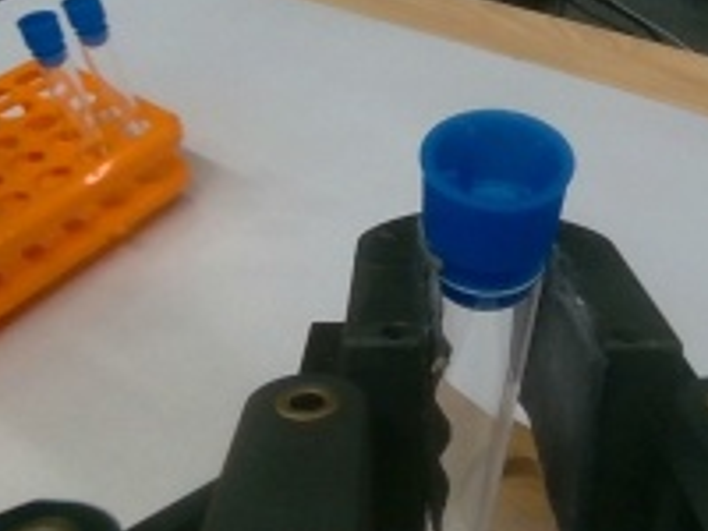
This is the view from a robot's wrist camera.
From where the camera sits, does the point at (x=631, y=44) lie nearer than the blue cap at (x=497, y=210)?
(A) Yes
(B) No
B
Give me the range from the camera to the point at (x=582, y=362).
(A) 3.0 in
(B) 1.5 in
A
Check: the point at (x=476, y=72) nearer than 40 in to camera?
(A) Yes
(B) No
A
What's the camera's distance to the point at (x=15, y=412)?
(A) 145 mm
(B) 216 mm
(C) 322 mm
C
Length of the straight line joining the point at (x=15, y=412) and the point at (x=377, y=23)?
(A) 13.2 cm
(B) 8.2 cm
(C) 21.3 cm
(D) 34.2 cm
D
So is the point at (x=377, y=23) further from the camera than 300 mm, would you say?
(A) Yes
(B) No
A
